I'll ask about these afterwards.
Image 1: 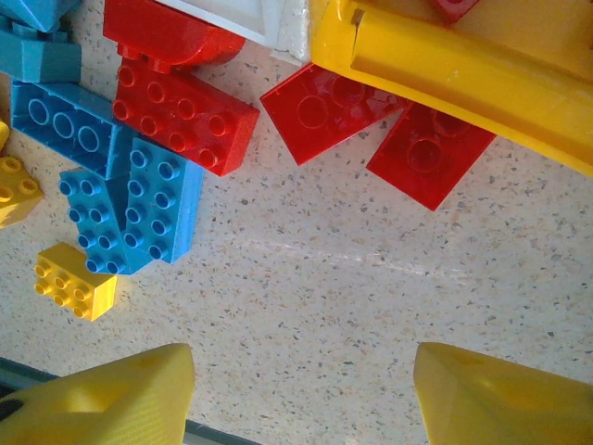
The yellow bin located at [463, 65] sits 4.1 inches from the camera.
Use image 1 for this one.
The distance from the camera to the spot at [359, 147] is 6.4 inches.
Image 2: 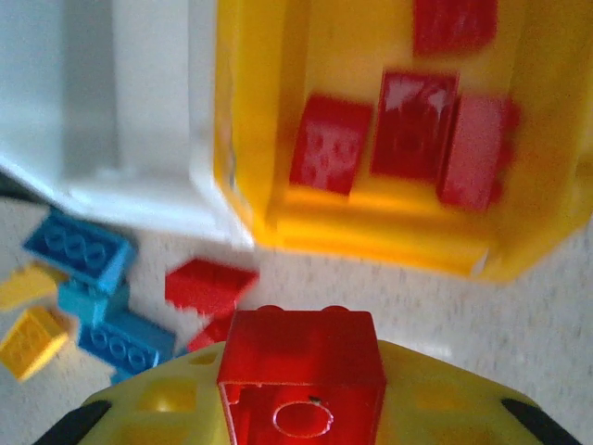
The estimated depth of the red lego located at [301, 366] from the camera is 2.7 inches.
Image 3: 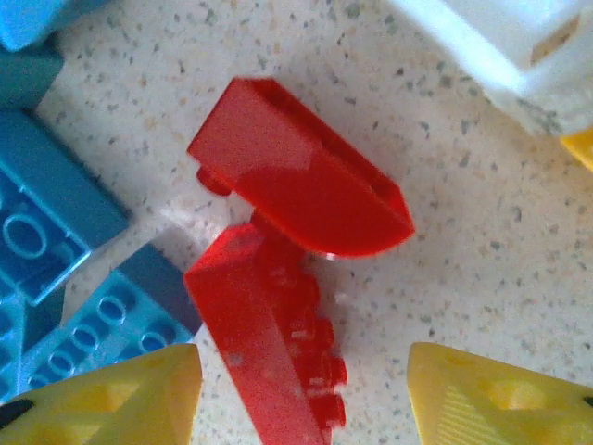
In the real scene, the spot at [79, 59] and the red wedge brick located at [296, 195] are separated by 3.1 inches, point to point.
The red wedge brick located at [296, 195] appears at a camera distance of 2.9 inches.
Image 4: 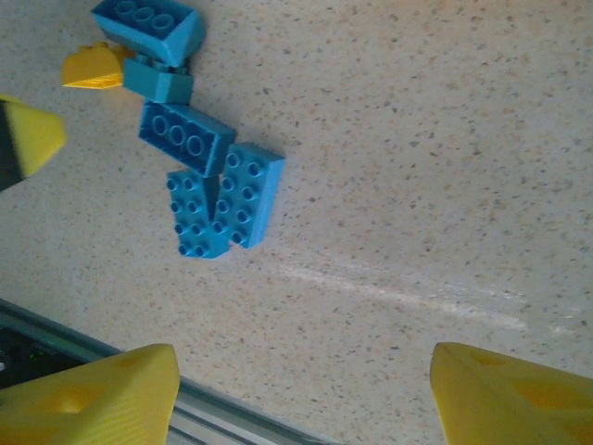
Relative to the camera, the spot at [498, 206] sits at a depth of 7.4 inches.
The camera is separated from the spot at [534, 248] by 7.3 inches.
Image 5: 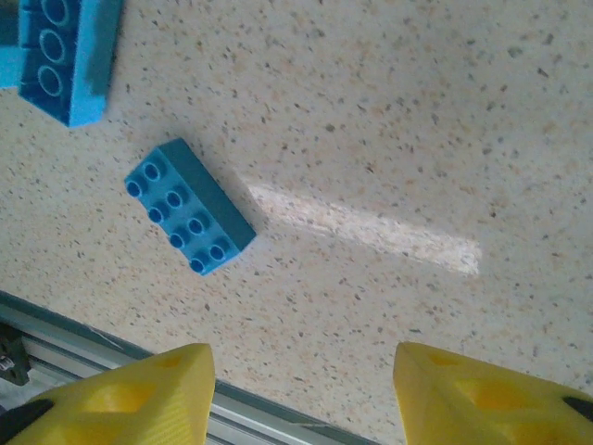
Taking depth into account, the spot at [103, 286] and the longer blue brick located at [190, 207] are 5.1 inches apart.
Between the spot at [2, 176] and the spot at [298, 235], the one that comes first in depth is the spot at [298, 235].
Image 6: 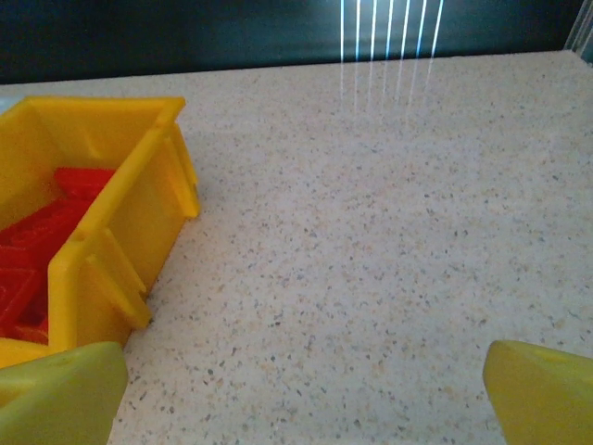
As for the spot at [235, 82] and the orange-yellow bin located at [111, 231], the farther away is the spot at [235, 82].
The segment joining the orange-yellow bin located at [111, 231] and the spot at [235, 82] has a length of 12.0 inches.
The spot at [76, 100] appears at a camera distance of 9.6 inches.
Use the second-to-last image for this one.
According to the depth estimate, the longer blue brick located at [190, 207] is 6.8 inches from the camera.
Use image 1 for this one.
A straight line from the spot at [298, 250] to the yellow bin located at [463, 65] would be 4.6 inches long.
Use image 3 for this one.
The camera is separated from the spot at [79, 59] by 4.0 inches.
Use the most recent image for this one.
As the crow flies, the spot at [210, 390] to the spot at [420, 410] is 4.0 inches.
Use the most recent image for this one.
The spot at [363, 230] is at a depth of 9.8 inches.
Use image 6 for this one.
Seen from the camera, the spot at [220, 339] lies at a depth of 7.9 inches.
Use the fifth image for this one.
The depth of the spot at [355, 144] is 6.1 inches.
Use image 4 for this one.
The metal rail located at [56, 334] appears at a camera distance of 17.1 inches.
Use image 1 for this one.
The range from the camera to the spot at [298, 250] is 7.6 inches.
